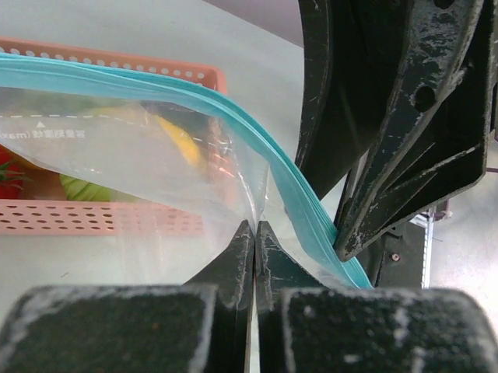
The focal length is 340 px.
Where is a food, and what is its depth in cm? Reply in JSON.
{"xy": [82, 190], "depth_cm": 31.1}
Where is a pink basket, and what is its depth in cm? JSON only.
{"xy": [29, 217], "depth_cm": 29.8}
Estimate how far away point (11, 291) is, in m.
0.31
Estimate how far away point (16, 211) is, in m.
0.28
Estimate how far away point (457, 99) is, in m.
0.14
